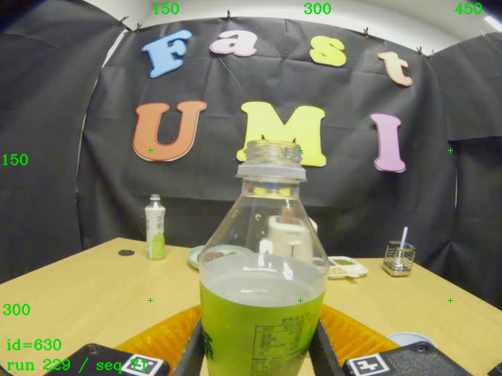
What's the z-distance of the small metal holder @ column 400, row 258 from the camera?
547 millimetres
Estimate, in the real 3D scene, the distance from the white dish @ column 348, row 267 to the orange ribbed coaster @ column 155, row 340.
634 millimetres
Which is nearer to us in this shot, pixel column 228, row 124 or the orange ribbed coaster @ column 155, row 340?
the orange ribbed coaster @ column 155, row 340
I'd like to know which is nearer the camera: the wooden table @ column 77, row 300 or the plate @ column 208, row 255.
the plate
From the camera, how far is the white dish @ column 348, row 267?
588 millimetres
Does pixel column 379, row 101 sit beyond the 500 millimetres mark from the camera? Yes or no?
yes
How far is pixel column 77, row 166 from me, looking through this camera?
793 millimetres
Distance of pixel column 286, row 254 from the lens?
88 millimetres
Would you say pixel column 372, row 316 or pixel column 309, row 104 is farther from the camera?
pixel column 309, row 104
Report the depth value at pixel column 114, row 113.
854 millimetres
